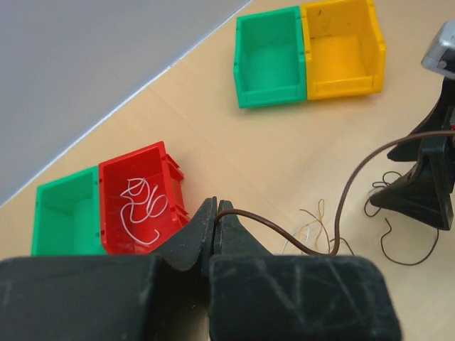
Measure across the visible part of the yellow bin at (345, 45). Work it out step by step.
Real size ≈ 12.0 cm
Edge pixels: (305, 51), (385, 44)
Size in the image = √((385 − 305)² + (51 − 44)²) = 80 px
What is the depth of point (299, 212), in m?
0.43
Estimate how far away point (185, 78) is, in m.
0.61
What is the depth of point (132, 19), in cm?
53.0
